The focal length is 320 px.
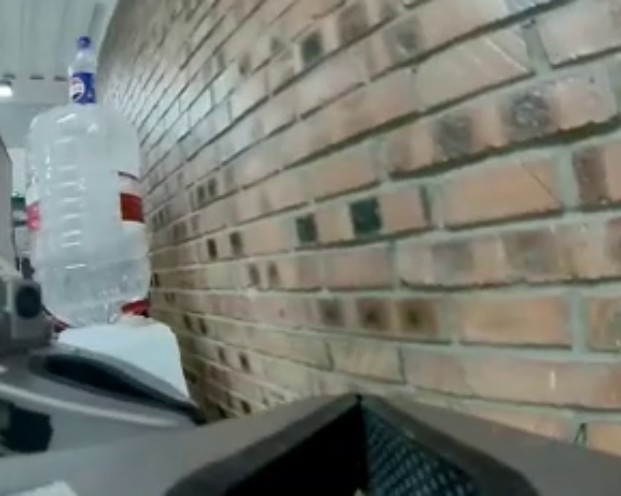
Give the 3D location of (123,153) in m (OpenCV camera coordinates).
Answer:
(-0.390, -0.192, 0.627)

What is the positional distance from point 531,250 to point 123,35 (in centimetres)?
180.0

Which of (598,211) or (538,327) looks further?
(538,327)

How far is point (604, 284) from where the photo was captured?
7.77 inches

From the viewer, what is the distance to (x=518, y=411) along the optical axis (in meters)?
0.261

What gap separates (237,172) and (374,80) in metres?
0.319

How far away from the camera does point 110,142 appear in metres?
0.605

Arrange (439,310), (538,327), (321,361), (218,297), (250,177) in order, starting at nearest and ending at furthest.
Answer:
(538,327), (439,310), (321,361), (250,177), (218,297)

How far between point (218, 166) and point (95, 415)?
57.8cm

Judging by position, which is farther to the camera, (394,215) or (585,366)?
(394,215)

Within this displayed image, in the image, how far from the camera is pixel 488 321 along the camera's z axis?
27.8cm

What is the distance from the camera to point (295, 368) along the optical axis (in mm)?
524

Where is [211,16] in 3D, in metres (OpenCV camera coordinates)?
(-0.228, -0.498, 0.613)

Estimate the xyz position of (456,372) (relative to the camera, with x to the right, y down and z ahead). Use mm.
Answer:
(152, 134, 309)

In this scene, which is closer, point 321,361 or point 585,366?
point 585,366

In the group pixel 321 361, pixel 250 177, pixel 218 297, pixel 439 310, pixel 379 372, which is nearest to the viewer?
pixel 439 310

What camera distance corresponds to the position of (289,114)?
452 mm

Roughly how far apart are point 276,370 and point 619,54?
629 millimetres

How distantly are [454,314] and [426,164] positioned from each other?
157 mm

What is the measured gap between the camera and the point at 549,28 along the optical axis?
7.75 inches

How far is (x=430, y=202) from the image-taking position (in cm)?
31.0

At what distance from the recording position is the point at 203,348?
82.2 cm

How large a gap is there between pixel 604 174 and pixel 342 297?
1.055 ft
